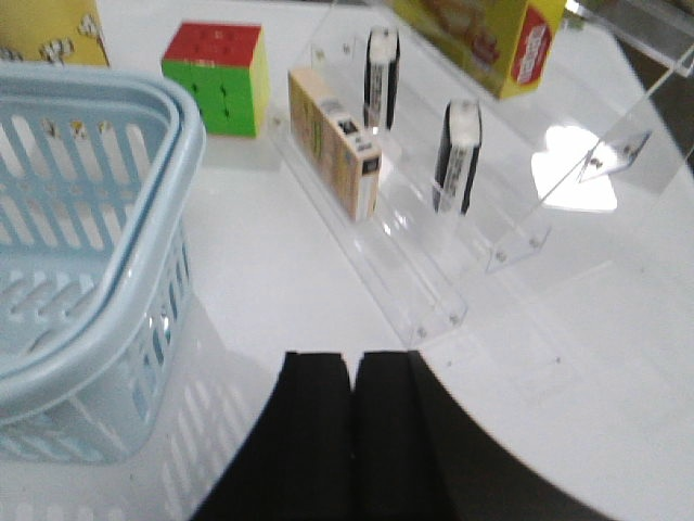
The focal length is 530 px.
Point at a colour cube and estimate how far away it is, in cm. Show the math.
Pixel: (218, 60)
Opposite edges: (213, 133), (218, 23)
Size in pixels = √((218 - 213)² + (133 - 23)²) = 110 px
Real size ≈ 11.3 cm
Depth = focal length × real size / size in pixels = 530 × 11.3 / 110 = 54.4 cm
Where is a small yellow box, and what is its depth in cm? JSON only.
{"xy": [497, 40], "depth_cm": 38.7}
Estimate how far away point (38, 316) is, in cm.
43.1
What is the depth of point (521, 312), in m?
0.462
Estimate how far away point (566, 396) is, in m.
0.413
